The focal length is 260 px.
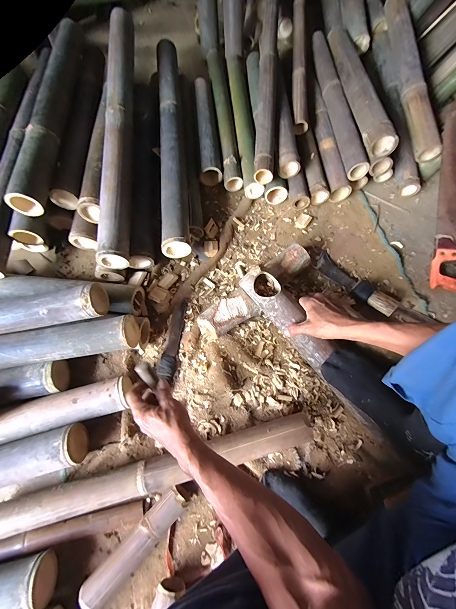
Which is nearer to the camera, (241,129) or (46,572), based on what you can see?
(46,572)

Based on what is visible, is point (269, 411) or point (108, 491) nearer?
point (108, 491)

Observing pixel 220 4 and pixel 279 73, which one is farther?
pixel 220 4

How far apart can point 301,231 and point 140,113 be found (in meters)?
0.599

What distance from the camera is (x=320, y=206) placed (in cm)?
79.6

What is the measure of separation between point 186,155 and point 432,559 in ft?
2.995

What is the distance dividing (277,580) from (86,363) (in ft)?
1.873

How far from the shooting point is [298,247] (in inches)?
26.27

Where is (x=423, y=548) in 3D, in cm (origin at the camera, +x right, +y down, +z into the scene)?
(23.3, 28.9, 30.6)

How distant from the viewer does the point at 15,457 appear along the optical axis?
1.632 ft

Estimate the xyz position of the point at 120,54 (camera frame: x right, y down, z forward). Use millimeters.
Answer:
(-312, -726, 748)

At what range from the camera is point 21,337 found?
0.534 metres

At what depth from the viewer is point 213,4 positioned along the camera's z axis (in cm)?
92.4

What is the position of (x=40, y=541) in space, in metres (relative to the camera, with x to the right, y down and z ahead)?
(-0.361, 0.455, 0.495)

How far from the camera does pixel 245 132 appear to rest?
32.34 inches

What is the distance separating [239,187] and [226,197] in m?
0.053

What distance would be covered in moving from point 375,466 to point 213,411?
369mm

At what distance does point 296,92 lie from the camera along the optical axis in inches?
32.57

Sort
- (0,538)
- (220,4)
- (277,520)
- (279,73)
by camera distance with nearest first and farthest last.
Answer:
(277,520), (0,538), (279,73), (220,4)

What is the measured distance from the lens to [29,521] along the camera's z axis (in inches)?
18.87

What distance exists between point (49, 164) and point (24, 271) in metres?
0.298

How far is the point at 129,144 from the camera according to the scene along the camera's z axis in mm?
685

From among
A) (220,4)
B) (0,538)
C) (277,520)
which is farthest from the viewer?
(220,4)
